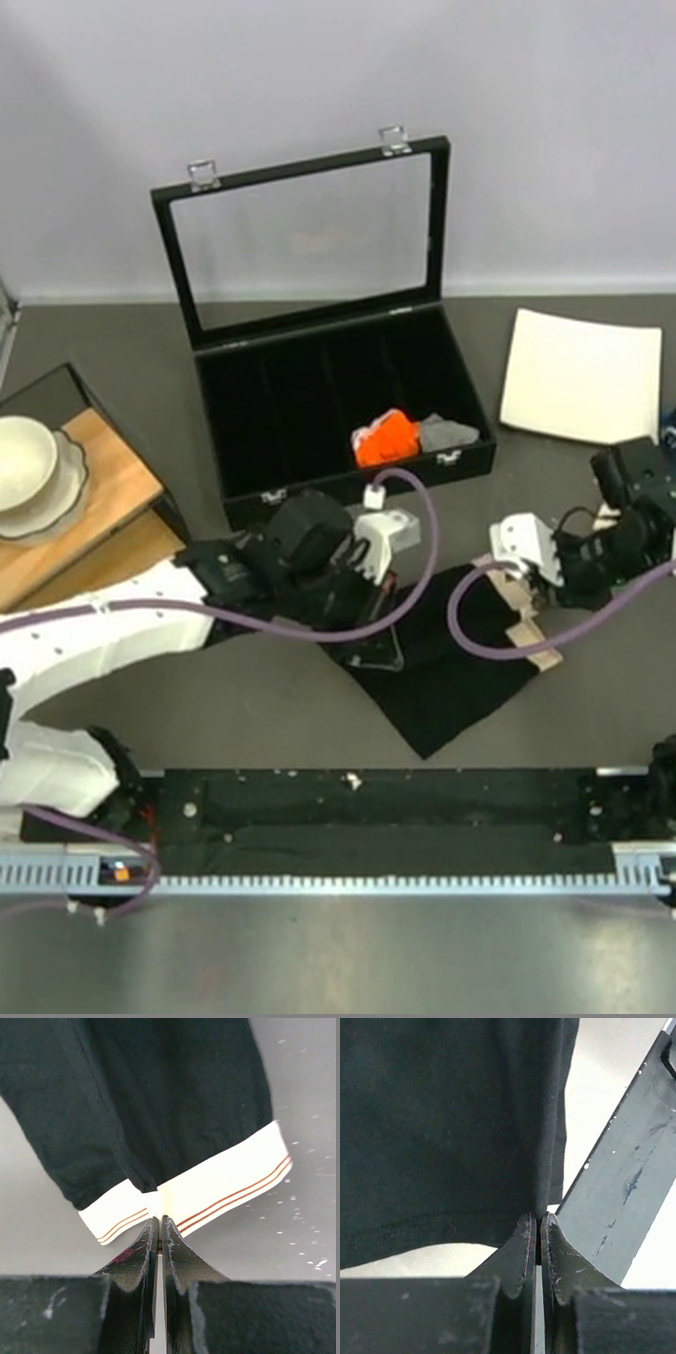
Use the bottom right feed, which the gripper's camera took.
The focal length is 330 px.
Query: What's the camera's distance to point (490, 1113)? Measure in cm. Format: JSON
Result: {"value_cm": 22.3}
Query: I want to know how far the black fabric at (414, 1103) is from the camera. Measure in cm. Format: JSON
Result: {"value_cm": 20.5}
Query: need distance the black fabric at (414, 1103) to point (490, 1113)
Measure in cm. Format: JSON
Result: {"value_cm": 4.8}
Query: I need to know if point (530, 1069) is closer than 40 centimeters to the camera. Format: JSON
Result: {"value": true}
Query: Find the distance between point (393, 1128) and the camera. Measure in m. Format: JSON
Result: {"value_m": 0.202}
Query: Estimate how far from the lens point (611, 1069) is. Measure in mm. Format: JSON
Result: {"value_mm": 274}
